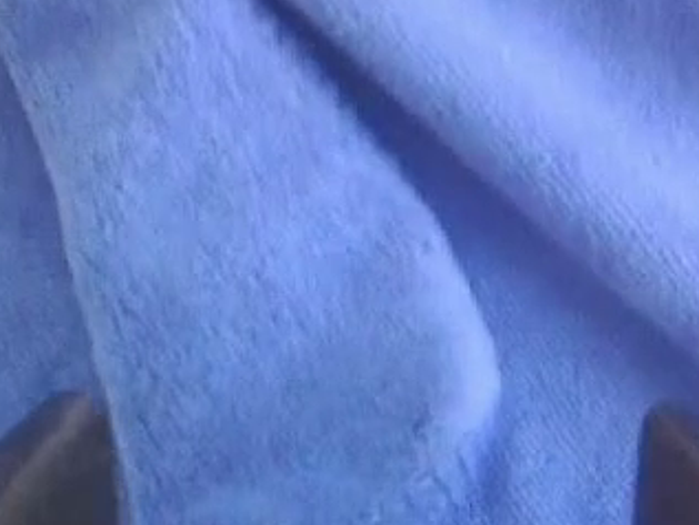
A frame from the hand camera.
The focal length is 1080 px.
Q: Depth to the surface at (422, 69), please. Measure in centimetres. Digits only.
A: 15.8
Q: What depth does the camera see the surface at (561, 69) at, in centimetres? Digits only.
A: 16.0
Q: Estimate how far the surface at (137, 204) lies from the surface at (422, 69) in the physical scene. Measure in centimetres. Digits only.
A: 4.6
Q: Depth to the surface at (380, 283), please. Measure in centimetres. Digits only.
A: 15.6
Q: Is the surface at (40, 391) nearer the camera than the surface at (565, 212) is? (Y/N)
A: N
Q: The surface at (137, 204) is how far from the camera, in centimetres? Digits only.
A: 15.7
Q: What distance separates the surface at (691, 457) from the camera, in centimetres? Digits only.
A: 10.3
